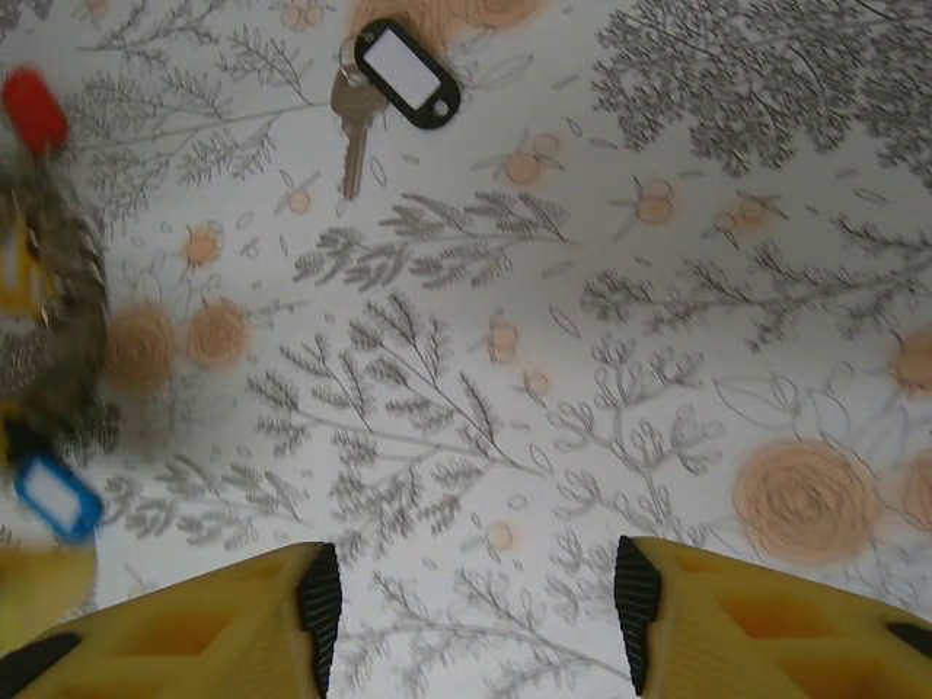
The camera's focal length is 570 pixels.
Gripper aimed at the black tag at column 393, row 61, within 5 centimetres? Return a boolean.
false

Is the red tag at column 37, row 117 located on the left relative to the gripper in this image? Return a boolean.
true

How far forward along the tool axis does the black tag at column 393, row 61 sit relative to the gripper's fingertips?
About 17.0 centimetres.

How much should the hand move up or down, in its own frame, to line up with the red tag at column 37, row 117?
It's 5.9 centimetres up in the gripper's frame.

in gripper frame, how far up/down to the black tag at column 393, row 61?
Shift 8.0 centimetres up.

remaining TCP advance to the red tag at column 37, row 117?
It's 21.4 centimetres.

